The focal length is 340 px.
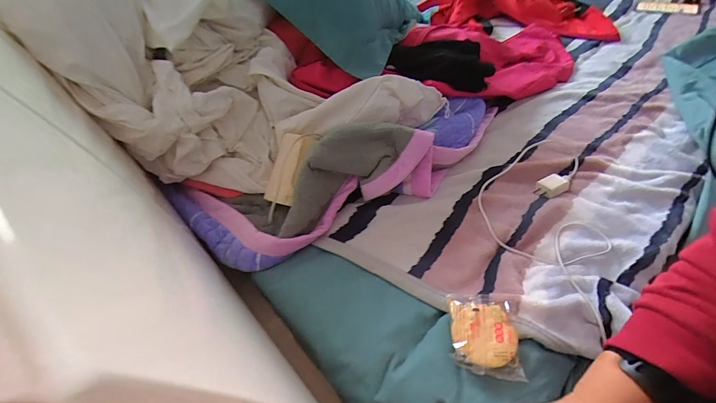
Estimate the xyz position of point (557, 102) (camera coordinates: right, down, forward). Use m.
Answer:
(0.453, -0.225, 0.766)

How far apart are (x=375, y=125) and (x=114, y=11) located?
0.437 m

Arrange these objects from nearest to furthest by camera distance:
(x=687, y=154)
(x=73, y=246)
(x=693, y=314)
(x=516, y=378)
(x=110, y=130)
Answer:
(x=693, y=314)
(x=516, y=378)
(x=73, y=246)
(x=110, y=130)
(x=687, y=154)

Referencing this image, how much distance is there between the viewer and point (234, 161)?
62.3 cm

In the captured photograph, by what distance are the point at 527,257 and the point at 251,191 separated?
1.544 feet

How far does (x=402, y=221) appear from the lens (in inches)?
22.64

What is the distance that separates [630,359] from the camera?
0.260 m

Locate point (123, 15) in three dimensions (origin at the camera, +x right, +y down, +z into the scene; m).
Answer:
(-0.363, -0.288, 0.523)

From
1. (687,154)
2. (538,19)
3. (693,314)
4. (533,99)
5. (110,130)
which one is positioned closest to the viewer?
(693,314)

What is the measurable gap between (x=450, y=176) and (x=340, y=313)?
323 millimetres

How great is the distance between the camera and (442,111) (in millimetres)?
650

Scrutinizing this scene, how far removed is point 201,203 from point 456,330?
500 mm

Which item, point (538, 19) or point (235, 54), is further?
point (538, 19)

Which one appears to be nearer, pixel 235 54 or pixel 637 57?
pixel 235 54

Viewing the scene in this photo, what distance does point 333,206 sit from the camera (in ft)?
1.900

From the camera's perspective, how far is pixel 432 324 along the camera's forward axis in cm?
44.5

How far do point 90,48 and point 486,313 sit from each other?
0.689m

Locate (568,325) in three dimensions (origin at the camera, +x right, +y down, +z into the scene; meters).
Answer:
(0.258, 0.153, 0.416)

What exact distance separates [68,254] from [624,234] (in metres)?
0.769

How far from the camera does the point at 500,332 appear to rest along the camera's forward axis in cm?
39.8

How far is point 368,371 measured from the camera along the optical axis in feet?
1.361

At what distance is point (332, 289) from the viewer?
0.487 metres

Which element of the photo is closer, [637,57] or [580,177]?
[580,177]
